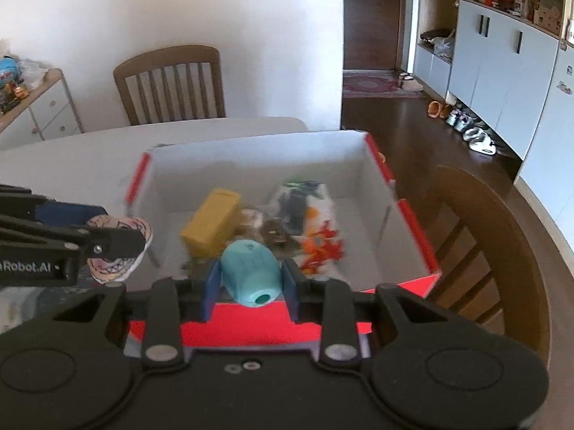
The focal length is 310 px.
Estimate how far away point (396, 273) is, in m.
0.277
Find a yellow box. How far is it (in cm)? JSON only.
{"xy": [205, 236], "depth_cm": 27.9}
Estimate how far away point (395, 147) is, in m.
1.818
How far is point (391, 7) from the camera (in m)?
2.282
